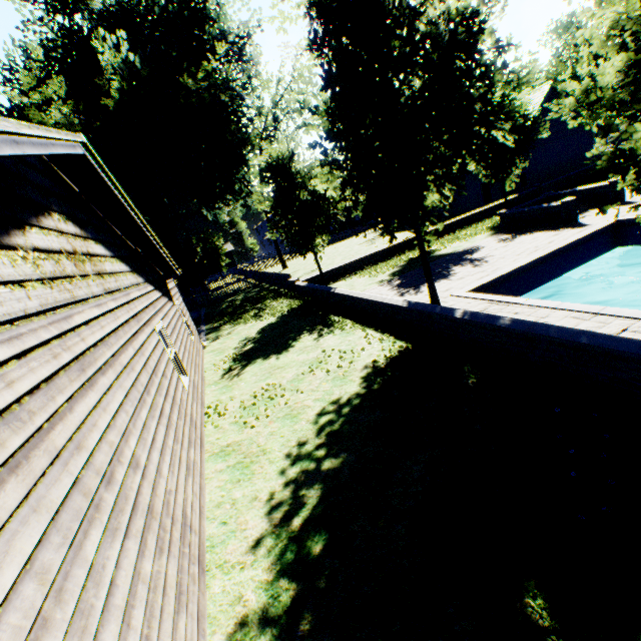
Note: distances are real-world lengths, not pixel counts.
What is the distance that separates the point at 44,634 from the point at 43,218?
393cm

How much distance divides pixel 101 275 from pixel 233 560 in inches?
173

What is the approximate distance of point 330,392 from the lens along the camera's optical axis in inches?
281

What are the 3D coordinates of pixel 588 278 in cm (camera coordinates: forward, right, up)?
(1214, 1015, 157)

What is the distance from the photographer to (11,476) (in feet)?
6.01

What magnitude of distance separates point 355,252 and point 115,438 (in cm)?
2826

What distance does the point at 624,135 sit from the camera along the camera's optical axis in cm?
326

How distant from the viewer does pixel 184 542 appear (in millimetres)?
3717

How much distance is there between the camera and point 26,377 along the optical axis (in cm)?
231

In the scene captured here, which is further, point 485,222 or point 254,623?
point 485,222

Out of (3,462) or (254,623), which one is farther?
(254,623)

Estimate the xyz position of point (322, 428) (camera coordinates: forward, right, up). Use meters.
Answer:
(5.97, 0.03, -2.01)

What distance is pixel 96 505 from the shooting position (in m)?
2.46

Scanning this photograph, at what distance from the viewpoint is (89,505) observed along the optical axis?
2379mm

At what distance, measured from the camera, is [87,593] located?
2008 millimetres

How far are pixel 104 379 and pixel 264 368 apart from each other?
6405 millimetres

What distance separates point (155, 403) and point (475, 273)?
11060 mm

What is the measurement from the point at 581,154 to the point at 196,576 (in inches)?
1499

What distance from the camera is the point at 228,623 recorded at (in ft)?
10.9

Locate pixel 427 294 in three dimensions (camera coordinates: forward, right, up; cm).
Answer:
(1126, 375, 90)

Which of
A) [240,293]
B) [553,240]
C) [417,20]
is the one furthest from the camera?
[240,293]

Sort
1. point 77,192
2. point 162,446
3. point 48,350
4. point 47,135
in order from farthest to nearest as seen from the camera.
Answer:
1. point 77,192
2. point 162,446
3. point 47,135
4. point 48,350

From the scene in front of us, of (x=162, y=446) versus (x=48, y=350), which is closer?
(x=48, y=350)
